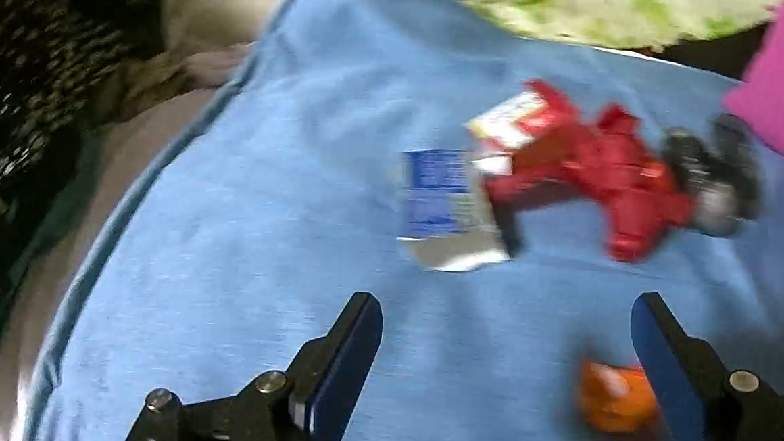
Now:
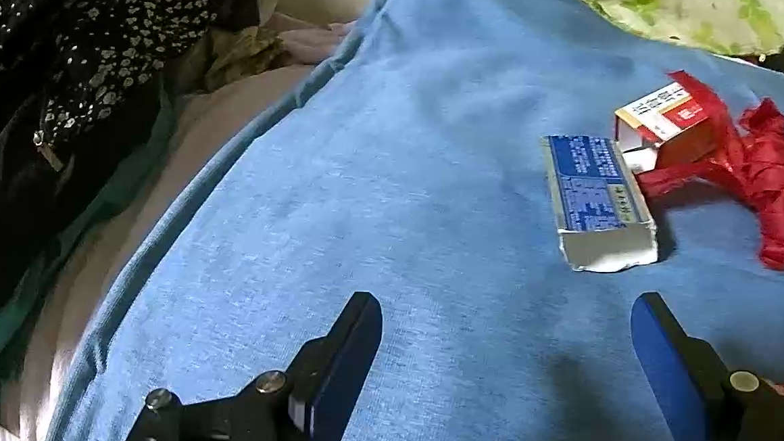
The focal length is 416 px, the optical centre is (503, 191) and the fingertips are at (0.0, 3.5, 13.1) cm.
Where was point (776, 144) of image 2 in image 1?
[623, 145]
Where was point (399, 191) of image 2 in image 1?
[283, 209]
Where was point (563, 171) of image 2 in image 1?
[411, 185]
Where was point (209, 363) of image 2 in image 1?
[140, 368]
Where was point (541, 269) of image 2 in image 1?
[398, 271]
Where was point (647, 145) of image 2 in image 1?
[496, 153]
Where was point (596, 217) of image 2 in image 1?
[437, 224]
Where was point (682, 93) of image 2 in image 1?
[538, 100]
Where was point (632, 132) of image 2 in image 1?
[481, 142]
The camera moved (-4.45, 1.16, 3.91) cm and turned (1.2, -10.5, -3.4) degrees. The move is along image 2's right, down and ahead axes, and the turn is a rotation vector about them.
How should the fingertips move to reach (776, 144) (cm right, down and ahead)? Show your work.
Same point in image 1: (623, 145)
Lens distortion: too large to triangulate
Estimated depth ≈ 24.4 cm
Right of the camera ≈ 19.1 cm
Down from the camera ≈ -3.3 cm
Offset = (right, down, depth) - fingertips = (19.1, -3.3, 24.4) - (0.0, 3.5, 13.1) = (19.1, -6.8, 11.3) cm
Is that point where the fingertips would close? no
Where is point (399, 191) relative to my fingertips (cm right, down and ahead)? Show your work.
Same point in image 1: (283, 209)
Lens distortion: too large to triangulate
Estimated depth ≈ 26.8 cm
Right of the camera = (x - centre x) × depth / focal length = (399 - 503) × 26.8 / 416 = -6.7 cm
Down from the camera = (y - centre y) × depth / focal length = (191 - 191) × 26.8 / 416 = 0.0 cm
Offset = (right, down, depth) - fingertips = (-6.7, 0.0, 26.8) - (0.0, 3.5, 13.1) = (-6.7, -3.5, 13.7) cm
Is that point where the fingertips would close? no
